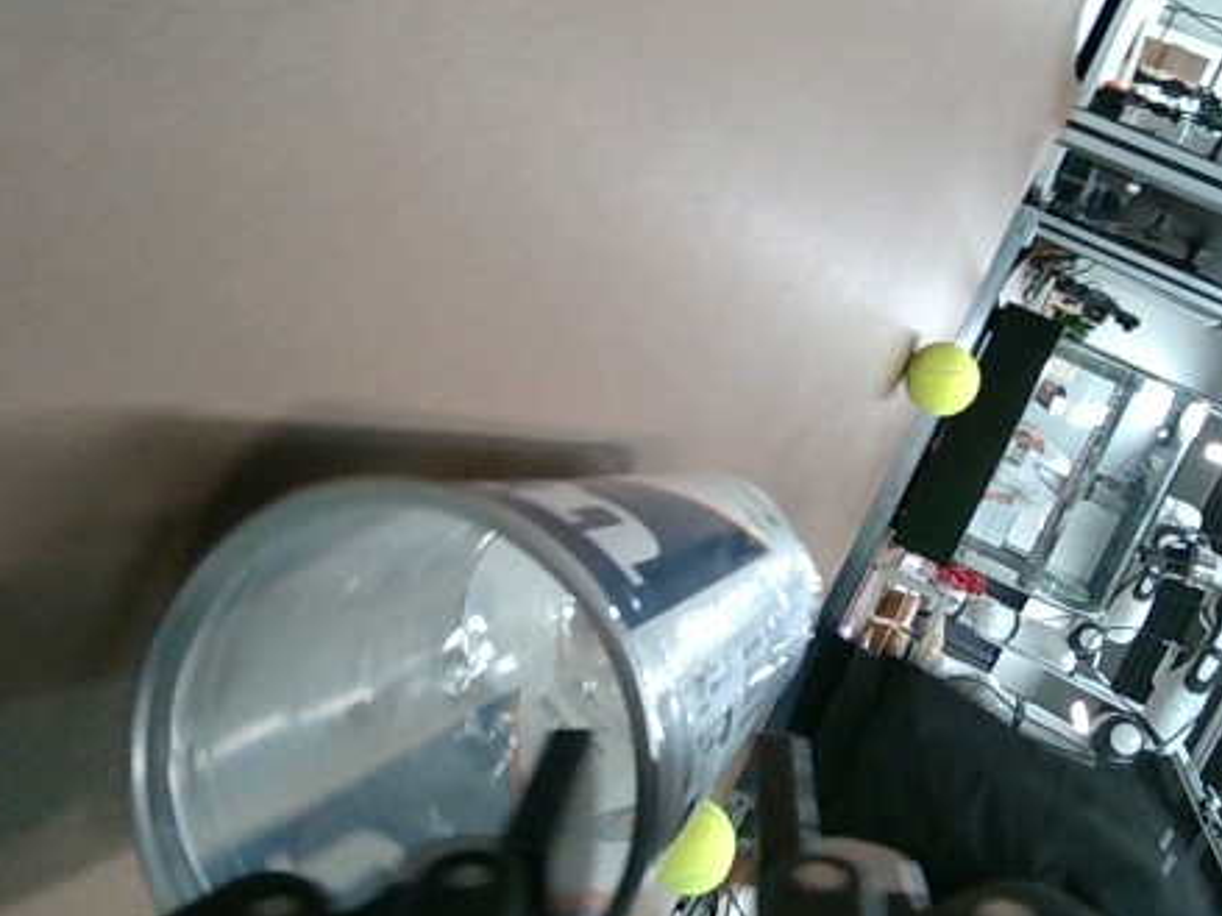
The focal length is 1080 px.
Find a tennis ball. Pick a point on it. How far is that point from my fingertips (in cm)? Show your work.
Where the fingertips would meet: at (673, 834), depth ≈ 16.4 cm
Tennis ball: at (939, 374), depth ≈ 95.0 cm
Forward = object depth - fingertip depth = 95.0 - 16.4 = 78.6 cm
Right of the fingertips ≈ 18.5 cm
Down from the fingertips ≈ -10.8 cm
Distance = sqrt(forward^2 + right^2 + down^2) = sqrt(78.6^2 + 18.5^2 + (-10.8)^2) = 81.5 cm
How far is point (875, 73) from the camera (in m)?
0.383
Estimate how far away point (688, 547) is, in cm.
18.6
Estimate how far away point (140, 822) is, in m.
0.141
